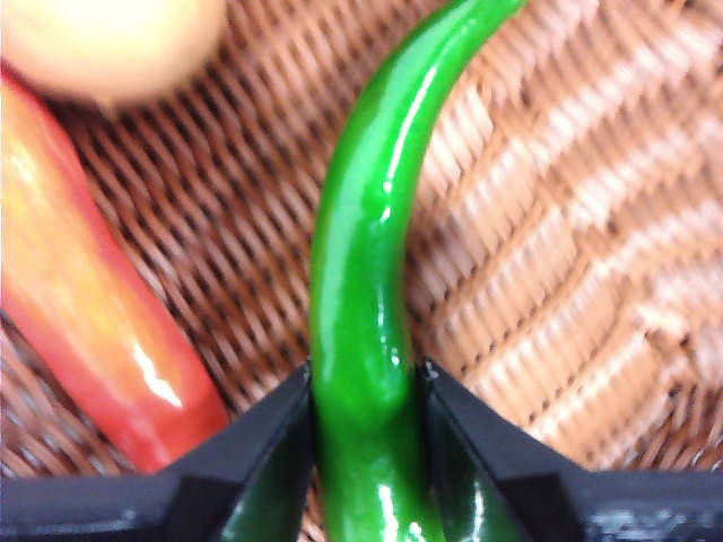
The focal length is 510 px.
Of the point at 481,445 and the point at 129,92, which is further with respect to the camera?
the point at 129,92

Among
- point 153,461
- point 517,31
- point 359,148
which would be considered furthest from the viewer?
point 517,31

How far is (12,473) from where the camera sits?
0.13 metres

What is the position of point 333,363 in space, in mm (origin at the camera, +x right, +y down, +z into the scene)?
(-7, 19, 105)

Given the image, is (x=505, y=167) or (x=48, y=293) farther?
(x=505, y=167)

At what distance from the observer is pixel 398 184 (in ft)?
0.35

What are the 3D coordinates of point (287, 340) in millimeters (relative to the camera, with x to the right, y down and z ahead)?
(-23, 19, 145)

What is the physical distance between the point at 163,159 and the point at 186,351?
2.12 inches

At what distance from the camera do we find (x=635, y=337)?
150 mm

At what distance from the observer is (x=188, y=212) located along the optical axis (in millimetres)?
143

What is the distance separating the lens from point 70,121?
0.13 metres

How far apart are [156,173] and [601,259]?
127 millimetres

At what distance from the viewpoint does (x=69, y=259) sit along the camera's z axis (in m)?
0.12

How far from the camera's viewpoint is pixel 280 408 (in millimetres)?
101

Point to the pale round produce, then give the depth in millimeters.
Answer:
(107, 38), 103 millimeters

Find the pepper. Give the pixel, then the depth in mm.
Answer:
(358, 328), 105 mm

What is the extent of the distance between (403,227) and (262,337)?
58 millimetres

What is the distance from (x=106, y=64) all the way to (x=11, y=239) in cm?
4.4

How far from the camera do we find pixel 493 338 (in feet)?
0.48
